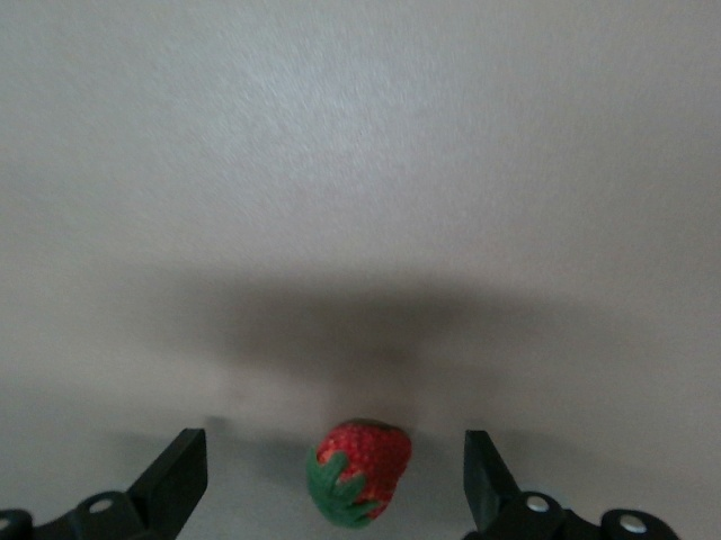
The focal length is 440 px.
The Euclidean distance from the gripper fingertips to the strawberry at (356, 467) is 3 cm.
